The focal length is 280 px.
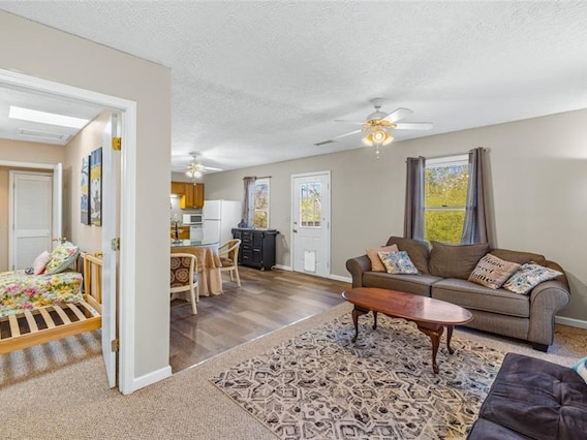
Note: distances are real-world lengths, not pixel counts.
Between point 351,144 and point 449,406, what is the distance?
3993 millimetres

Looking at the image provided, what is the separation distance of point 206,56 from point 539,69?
274cm

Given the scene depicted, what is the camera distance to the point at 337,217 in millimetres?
5596

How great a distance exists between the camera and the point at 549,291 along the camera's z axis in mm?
2766

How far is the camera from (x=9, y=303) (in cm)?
313

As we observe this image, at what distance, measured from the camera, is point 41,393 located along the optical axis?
2042 millimetres

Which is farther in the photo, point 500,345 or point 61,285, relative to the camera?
point 61,285

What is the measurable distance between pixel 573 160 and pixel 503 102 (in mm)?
1164

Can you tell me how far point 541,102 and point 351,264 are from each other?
2834mm

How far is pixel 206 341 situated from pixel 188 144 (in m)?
3.41

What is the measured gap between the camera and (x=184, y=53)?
6.90ft

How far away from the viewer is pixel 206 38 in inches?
76.6

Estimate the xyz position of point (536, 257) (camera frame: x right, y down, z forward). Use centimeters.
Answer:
(288, 45, 340)

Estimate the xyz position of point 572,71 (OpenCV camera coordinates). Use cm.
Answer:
(236, -126, 244)

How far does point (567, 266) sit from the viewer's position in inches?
134

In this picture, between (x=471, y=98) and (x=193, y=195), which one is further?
(x=193, y=195)

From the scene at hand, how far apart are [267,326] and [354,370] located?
1.23 metres

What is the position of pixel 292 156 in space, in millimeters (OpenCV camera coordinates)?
(-17, -1362, 6064)

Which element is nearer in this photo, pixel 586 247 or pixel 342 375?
pixel 342 375

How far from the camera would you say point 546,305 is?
276cm

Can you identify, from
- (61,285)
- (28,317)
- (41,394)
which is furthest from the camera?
(61,285)

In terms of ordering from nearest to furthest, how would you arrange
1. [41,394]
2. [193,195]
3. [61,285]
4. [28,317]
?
1. [41,394]
2. [28,317]
3. [61,285]
4. [193,195]

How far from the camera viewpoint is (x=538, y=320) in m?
2.78
